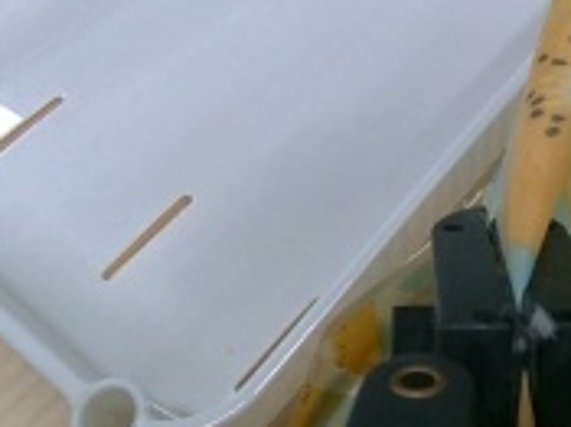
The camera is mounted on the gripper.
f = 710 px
Give the 3D distance separating the point at (393,272) and the point at (213,200). In cm, please.
=> 6.8cm.
Depth ordering question: the point at (24,350) in front of the point at (213,200) relative to the camera? Yes or no?
=> Yes.
Is the point at (171,115) nearer the camera than the point at (393,272), or is it the reverse?
=> The point at (393,272).
